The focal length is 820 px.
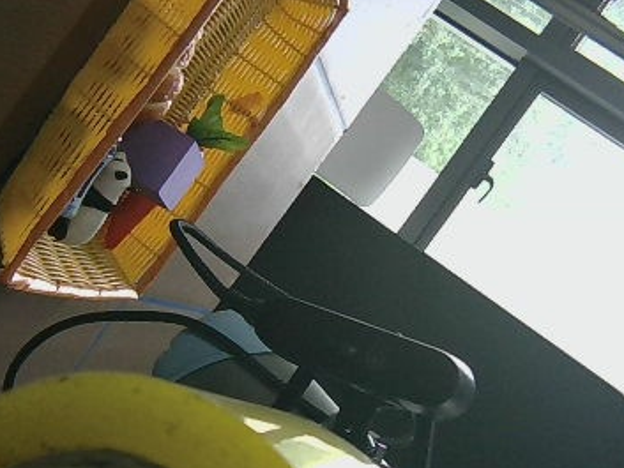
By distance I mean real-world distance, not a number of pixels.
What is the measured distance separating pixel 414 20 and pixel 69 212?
34.94 inches

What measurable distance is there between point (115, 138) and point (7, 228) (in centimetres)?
11.3

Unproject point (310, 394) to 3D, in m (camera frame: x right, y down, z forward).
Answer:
(-0.001, 0.082, 0.413)

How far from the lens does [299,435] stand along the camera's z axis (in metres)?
0.154

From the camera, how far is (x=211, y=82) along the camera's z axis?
86.1cm

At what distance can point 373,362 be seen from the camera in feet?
1.042

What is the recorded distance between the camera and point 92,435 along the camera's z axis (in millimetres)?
150

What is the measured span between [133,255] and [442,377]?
62.0cm

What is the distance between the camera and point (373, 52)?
4.299 feet

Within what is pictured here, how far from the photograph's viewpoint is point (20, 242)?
0.621 metres

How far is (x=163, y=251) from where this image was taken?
2.899 ft

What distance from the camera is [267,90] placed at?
2.925 feet

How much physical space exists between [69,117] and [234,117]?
0.859ft

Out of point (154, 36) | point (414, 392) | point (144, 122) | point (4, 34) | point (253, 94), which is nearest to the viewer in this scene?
point (414, 392)

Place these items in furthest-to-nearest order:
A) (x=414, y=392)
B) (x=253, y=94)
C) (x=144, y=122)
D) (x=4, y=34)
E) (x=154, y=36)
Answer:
(x=253, y=94) > (x=144, y=122) > (x=154, y=36) > (x=4, y=34) > (x=414, y=392)

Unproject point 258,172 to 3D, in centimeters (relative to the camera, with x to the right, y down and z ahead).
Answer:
(-7.6, -8.8, 119.2)

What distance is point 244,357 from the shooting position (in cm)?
45.4

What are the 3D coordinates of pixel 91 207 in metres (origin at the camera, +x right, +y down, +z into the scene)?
(-0.184, -0.022, 0.692)

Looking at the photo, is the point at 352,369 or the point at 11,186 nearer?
the point at 352,369

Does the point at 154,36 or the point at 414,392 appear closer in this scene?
the point at 414,392

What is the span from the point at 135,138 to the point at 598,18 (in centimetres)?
94.7

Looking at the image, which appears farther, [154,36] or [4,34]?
[154,36]

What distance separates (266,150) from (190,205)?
0.293m
